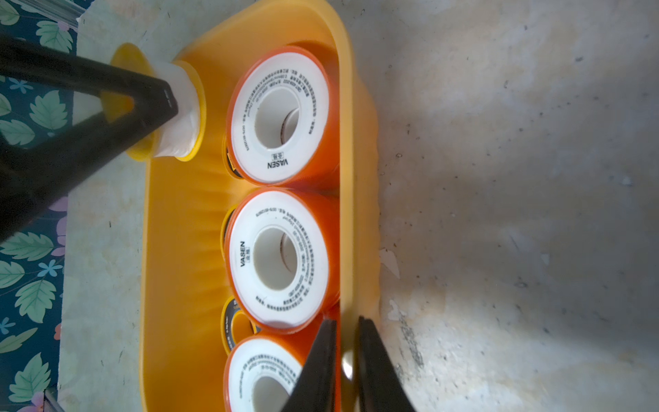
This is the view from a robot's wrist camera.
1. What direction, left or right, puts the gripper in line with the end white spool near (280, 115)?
left
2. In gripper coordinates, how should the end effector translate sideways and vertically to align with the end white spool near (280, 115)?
3.4 centimetres left, 7.0 centimetres up
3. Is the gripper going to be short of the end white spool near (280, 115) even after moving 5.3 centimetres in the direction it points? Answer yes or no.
yes
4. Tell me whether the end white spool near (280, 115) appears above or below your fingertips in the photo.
above
